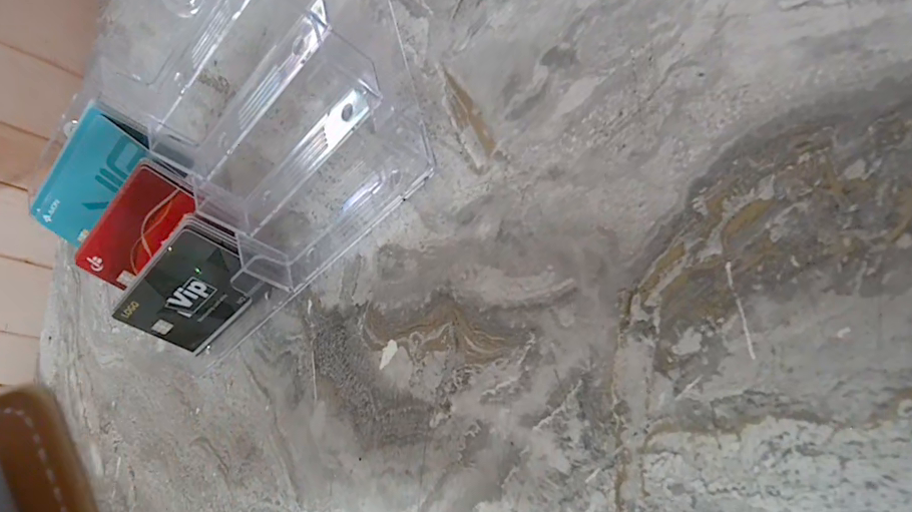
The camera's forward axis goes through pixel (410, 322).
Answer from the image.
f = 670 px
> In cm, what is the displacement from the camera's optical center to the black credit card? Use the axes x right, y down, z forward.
(-10.2, -1.1, 36.2)
